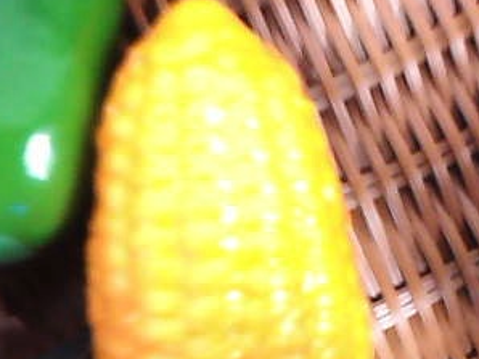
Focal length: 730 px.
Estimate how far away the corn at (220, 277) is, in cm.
11.2
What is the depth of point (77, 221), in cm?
13.9
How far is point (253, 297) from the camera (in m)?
0.105
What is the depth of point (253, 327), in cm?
10.5
